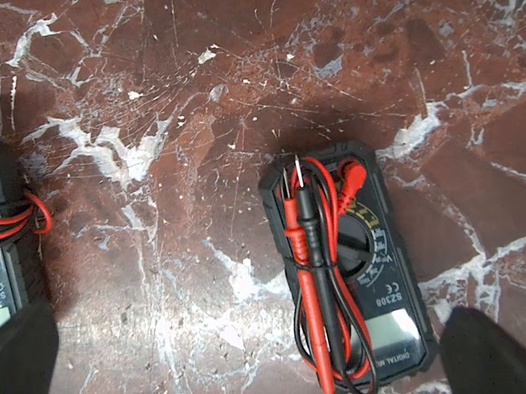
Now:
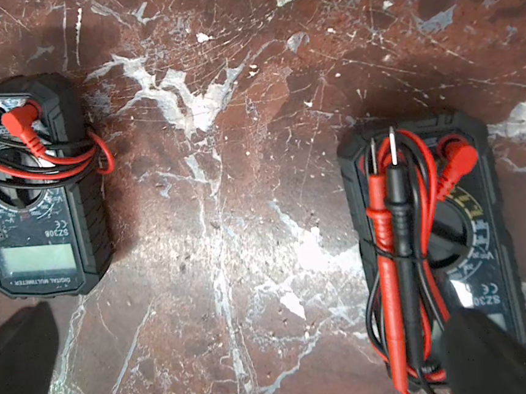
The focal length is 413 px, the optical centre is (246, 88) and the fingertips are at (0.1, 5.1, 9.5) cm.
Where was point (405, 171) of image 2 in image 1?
[311, 191]
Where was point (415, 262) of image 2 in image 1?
[327, 270]
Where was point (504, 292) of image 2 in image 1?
[404, 289]
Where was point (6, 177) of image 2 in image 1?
out of view
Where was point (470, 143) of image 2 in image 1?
[362, 164]
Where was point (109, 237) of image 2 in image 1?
[47, 299]
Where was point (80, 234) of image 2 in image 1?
[18, 295]
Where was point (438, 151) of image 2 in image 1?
[338, 173]
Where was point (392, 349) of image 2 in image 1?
[318, 356]
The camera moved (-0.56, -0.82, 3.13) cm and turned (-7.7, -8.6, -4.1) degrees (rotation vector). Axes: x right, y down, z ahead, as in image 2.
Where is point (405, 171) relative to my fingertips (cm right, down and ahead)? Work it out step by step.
Same point in image 1: (311, 191)
Lens distortion: small
Without the rotation = (311, 191) rotated by (7.7, 8.6, 4.1) degrees = (368, 143)
Parallax in x = 368 - 405 = -37 px
Pixels from centre = 368 - 246 = 122 px
Depth = (focal length · move right - pixels from centre · move ahead) / parallax = (413 · (-0.56) - 122 · 3.13) / (-37) = (-231.28 - 381.86) / (-37) = -613.14 / (-37) = 16.6 cm
Right of the camera ≈ 6.4 cm
Down from the camera ≈ 3.1 cm
Offset = (right, down, depth) - fingertips = (6.4, 3.1, 16.6) - (0.1, 5.1, 9.5) = (6.3, -2.0, 7.1) cm
Is that point where the fingertips would close? no
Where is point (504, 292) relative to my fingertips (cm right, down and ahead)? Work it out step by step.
Same point in image 1: (404, 289)
Lens distortion: small
Without the rotation = (404, 289) rotated by (7.7, 8.6, 4.1) degrees = (455, 248)
Parallax in x = 455 - 504 = -49 px
Pixels from centre = 455 - 246 = 209 px
Depth = (focal length · move right - pixels from centre · move ahead) / parallax = (413 · (-0.56) - 209 · 3.13) / (-49) = (-231.28 - 654.17) / (-49) = -885.45 / (-49) = 18.1 cm
Right of the camera ≈ 11.4 cm
Down from the camera ≈ 8.4 cm
Offset = (right, down, depth) - fingertips = (11.4, 8.4, 18.1) - (0.1, 5.1, 9.5) = (11.3, 3.3, 8.6) cm
Is that point where the fingertips would close? no
